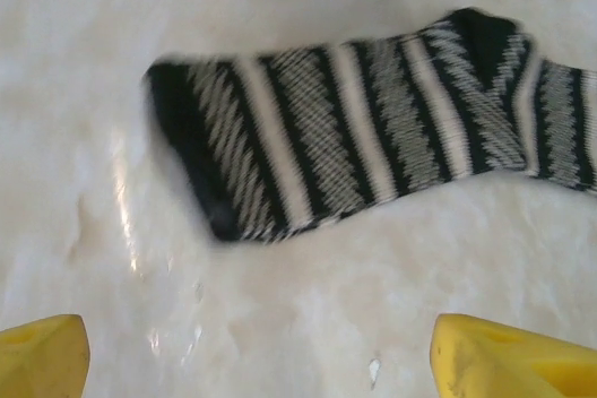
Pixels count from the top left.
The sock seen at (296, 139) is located 12.1 centimetres from the end effector's fingertips.
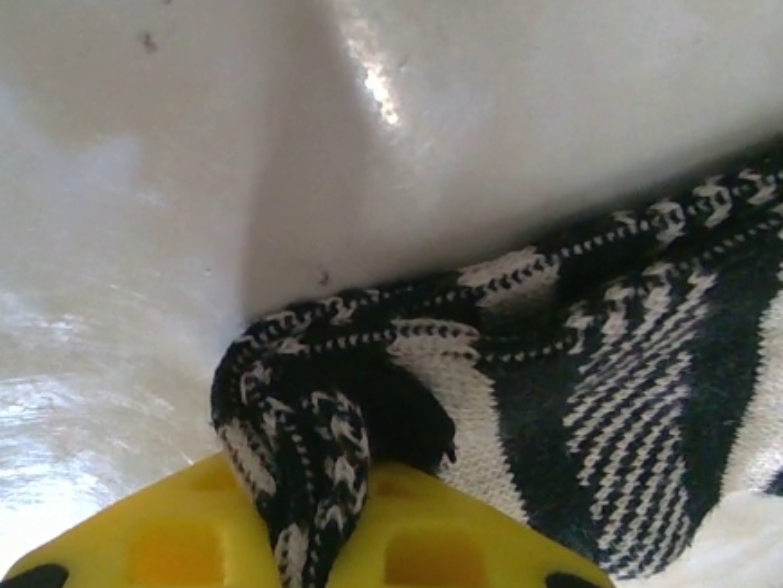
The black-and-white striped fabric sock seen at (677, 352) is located 5.2 centimetres from the end effector's fingertips.
